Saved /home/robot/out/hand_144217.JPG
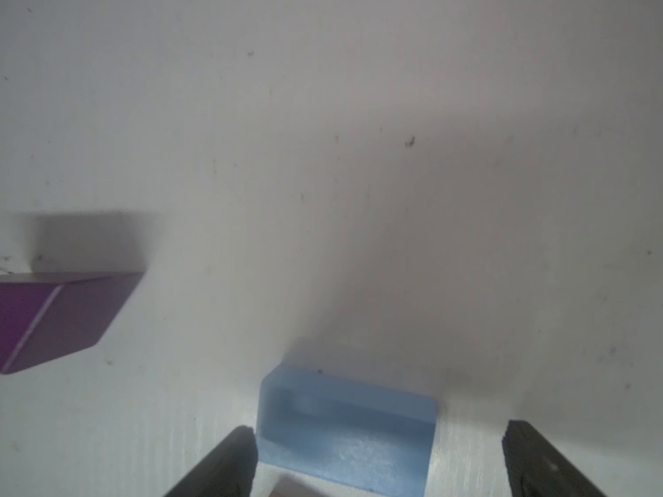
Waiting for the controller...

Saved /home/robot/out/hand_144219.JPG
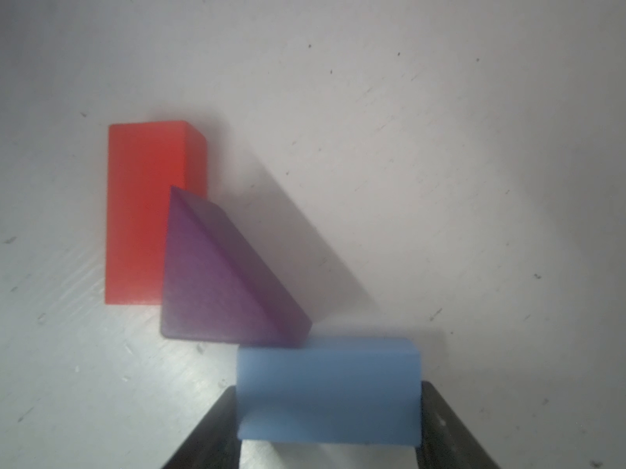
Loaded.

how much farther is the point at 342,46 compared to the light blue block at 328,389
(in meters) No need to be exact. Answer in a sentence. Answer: How much farther the point at 342,46 is than the light blue block at 328,389 from the camera: 0.02 m.
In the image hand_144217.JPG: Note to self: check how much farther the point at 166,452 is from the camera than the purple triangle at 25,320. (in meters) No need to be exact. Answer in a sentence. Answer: Relative to the camera, the point at 166,452 is deeper than the purple triangle at 25,320 by 0.03 m.
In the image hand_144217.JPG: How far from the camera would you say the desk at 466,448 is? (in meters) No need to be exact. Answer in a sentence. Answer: The distance between the camera and the desk at 466,448 comes out to 0.10 m.
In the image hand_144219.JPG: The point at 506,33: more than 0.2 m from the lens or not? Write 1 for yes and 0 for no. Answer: 0
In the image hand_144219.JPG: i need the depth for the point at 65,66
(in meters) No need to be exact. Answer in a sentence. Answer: Relative to the camera, the point at 65,66 sits at a depth of 0.10 m.
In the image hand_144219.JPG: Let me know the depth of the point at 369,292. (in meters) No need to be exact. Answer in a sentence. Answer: The point at 369,292 lies at roughly 0.10 m from the camera.
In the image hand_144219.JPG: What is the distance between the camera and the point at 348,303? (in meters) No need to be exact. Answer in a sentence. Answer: The image puts the point at 348,303 at a depth of 0.10 m.
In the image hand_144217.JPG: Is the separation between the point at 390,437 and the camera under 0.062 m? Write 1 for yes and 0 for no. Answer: 0
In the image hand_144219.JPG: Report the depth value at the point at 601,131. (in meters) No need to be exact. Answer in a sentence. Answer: The z-distance from the camera to the point at 601,131 is 0.10 m.
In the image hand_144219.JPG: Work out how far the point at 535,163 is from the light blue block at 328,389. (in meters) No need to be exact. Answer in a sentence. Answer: The real-world distance between the point at 535,163 and the light blue block at 328,389 is approximately 0.10 m.
